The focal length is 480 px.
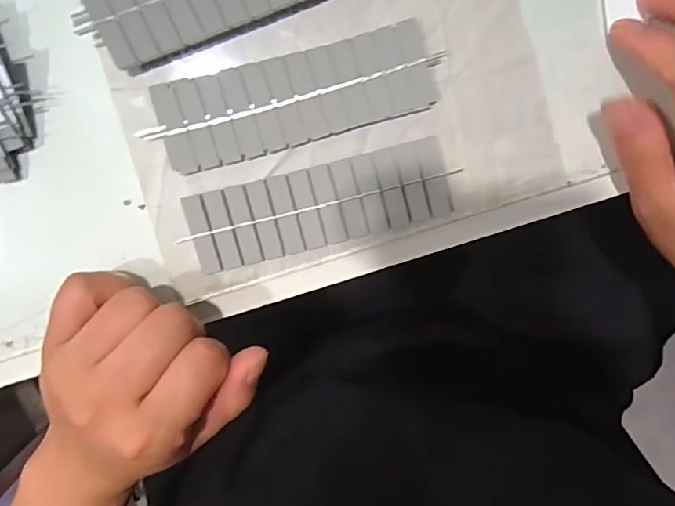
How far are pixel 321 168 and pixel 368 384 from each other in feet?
0.472

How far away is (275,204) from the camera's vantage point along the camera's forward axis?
0.236 meters

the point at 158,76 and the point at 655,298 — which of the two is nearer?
the point at 158,76

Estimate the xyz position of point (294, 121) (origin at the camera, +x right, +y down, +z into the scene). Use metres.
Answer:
(-0.021, -0.063, 0.228)

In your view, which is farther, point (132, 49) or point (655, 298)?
point (655, 298)

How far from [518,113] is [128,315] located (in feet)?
0.676

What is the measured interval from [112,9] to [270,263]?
131 mm

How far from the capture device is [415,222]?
242 millimetres

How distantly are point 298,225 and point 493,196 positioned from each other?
100 mm

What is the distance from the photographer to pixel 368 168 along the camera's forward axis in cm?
23.5

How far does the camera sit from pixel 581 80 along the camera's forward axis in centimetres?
23.6

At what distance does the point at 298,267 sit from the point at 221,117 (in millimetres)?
82

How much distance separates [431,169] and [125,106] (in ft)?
0.488

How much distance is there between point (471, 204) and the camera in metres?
0.243

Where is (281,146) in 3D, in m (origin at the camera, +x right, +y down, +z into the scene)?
(-0.027, -0.052, 0.230)

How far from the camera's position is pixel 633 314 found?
35.1 cm

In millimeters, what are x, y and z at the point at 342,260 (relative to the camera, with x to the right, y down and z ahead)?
(2, 4, 247)

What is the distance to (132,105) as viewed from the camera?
0.223 meters

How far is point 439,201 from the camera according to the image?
0.789 ft

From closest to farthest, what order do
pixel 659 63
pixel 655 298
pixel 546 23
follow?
pixel 659 63, pixel 546 23, pixel 655 298

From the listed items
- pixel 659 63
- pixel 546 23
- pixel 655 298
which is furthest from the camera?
pixel 655 298

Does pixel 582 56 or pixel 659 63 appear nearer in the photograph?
pixel 659 63

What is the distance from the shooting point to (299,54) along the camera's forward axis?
0.727ft
